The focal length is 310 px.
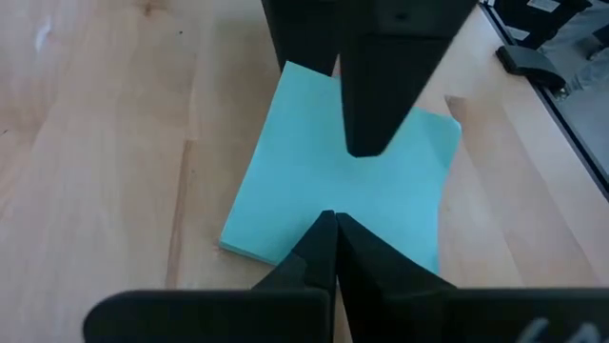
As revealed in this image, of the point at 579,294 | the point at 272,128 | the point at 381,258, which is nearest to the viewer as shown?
the point at 579,294

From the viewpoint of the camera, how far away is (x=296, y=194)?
0.104 meters

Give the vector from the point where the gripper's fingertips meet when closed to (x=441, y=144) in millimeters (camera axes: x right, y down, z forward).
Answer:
(40, -30, 6)

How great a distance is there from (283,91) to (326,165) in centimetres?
3.0

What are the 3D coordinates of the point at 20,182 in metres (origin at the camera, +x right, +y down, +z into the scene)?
(-0.076, 0.002, 0.080)

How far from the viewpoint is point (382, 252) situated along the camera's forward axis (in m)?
0.074

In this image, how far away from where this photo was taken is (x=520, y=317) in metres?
0.036

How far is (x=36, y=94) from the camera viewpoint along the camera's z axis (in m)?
0.092

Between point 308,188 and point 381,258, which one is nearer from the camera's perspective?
point 381,258

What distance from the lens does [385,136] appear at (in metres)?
0.100

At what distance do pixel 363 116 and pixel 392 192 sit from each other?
0.032 metres

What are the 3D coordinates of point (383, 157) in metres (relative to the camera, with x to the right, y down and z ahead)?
(0.028, -0.006, 0.113)

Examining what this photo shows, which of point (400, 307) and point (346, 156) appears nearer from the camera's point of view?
point (400, 307)

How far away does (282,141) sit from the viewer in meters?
0.105

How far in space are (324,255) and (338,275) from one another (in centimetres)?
2.3

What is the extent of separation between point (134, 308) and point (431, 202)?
0.100 m

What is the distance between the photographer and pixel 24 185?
0.264 feet

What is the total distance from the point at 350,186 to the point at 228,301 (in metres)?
0.079

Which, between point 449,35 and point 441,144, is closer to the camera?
point 449,35

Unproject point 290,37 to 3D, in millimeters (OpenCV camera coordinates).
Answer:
(-6, -53, 118)

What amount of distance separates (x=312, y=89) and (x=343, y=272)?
6.4 cm

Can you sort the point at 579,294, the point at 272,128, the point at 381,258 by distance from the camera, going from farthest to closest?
the point at 272,128, the point at 381,258, the point at 579,294

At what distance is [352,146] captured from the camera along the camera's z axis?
0.104 m

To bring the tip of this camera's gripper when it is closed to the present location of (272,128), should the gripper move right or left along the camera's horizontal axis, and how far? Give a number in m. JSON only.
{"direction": "left", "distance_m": 0.022}

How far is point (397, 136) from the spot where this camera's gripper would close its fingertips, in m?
0.041

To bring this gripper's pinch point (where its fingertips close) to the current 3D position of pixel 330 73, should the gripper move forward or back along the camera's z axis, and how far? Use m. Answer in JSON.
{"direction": "forward", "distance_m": 0.018}

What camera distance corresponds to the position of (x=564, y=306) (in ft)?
0.116
